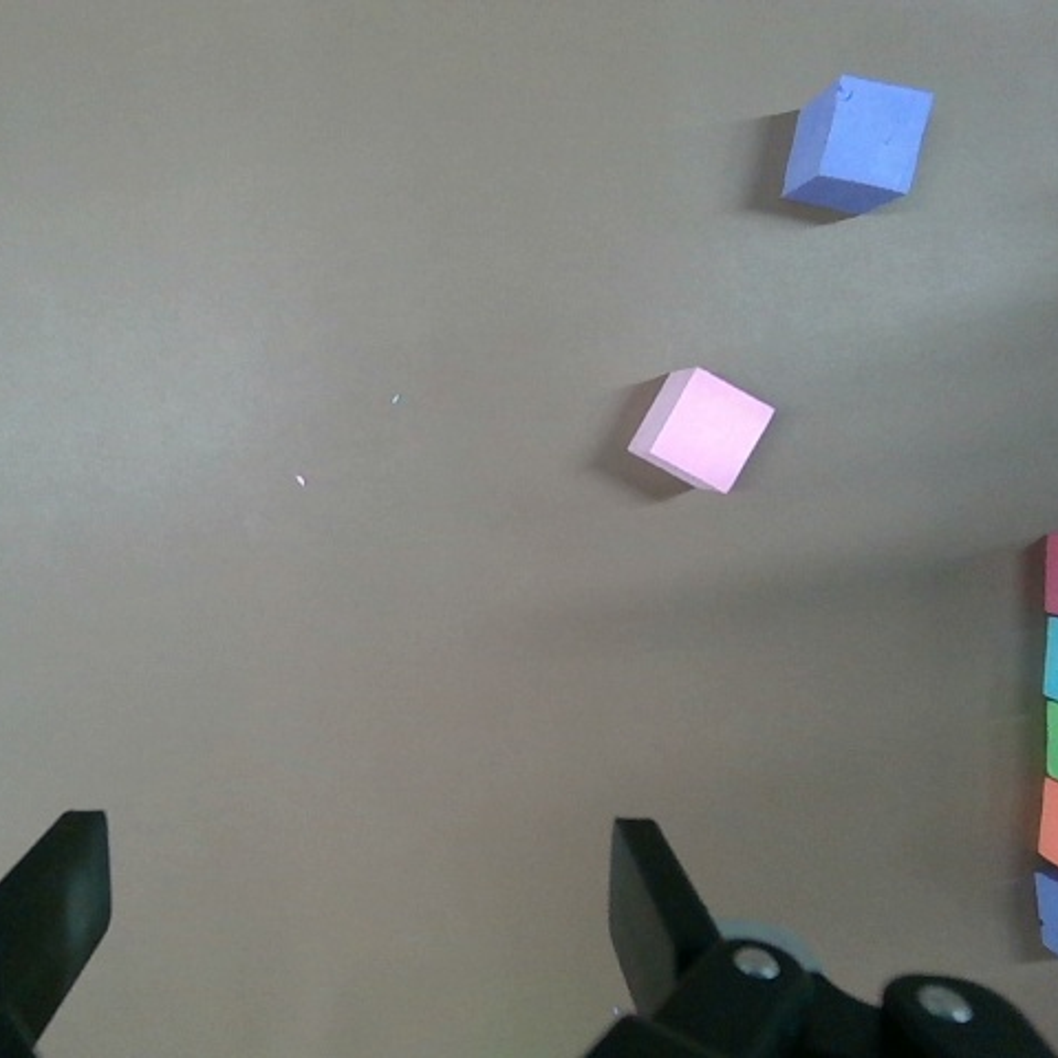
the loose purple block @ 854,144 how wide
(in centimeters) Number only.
8.2
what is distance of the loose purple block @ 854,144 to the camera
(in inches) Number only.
21.0
